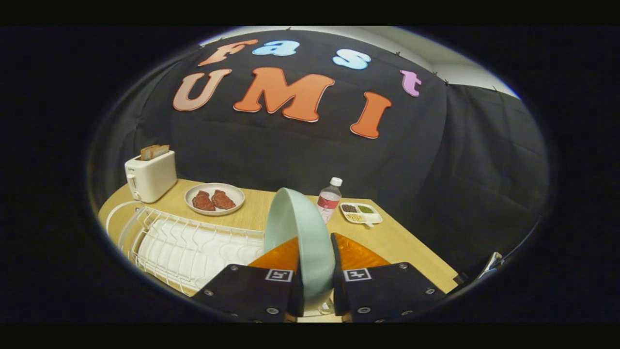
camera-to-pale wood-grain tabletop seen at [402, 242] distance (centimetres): 46
